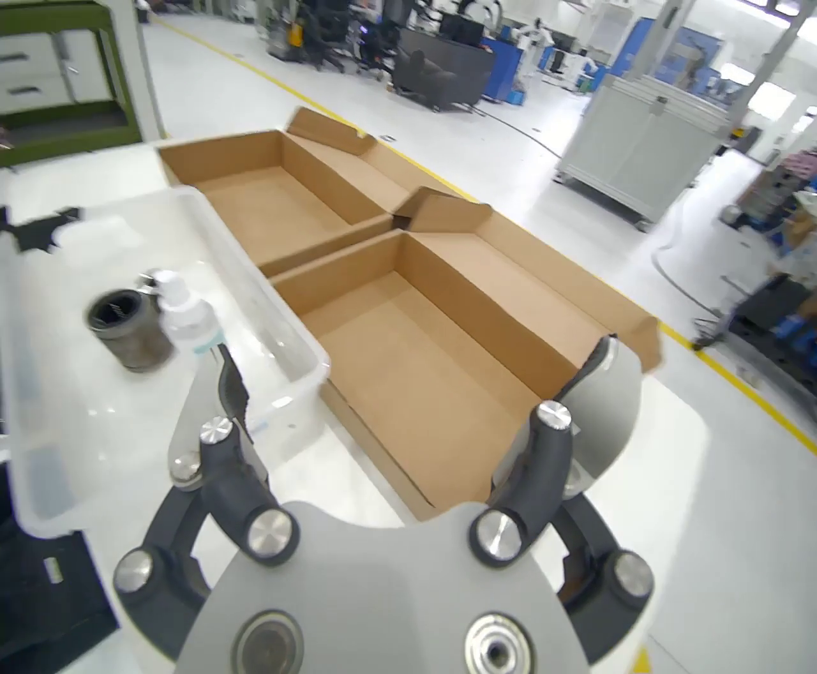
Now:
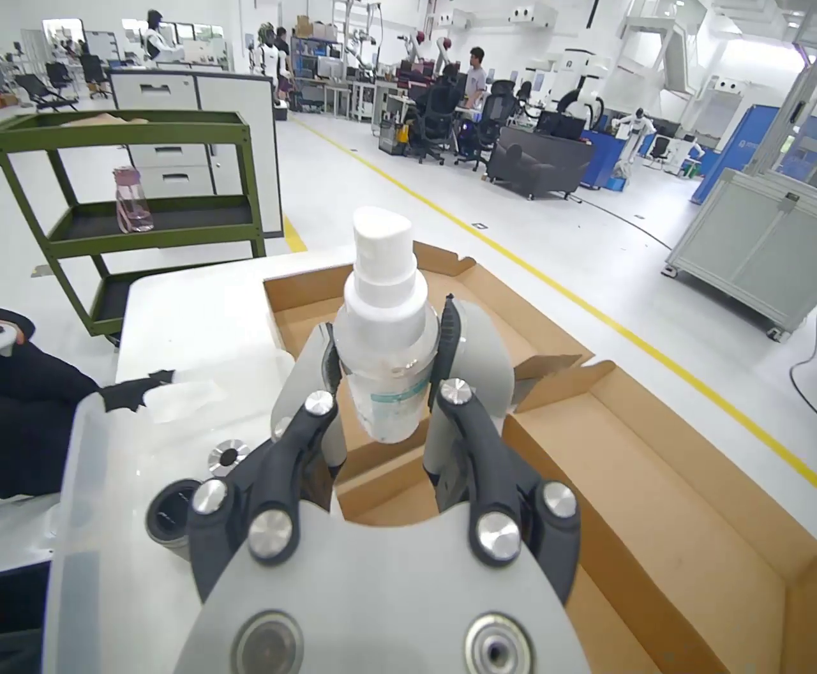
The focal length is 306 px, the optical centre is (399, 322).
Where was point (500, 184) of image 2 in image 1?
[406, 95]
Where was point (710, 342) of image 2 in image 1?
[590, 236]
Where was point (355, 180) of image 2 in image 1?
[243, 90]
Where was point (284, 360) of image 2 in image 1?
[194, 198]
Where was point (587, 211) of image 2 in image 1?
[490, 124]
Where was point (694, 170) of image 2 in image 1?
[588, 86]
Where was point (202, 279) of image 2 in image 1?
[84, 166]
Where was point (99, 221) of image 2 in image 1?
out of view
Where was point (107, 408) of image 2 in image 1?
[20, 248]
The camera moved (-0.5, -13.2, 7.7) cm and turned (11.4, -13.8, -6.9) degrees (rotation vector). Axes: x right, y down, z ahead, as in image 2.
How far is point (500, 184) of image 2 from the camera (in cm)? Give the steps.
In image 1: (406, 95)
Lens distortion: small
Without the rotation = (406, 95) rotated by (-11.4, 13.8, 6.9) degrees = (499, 177)
Parallax in y = 177 - 184 = -7 px, too small to triangulate
Depth ≈ 337.7 cm
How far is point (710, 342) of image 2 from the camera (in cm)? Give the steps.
In image 1: (590, 236)
Lens distortion: too large to triangulate
Depth ≈ 152.7 cm
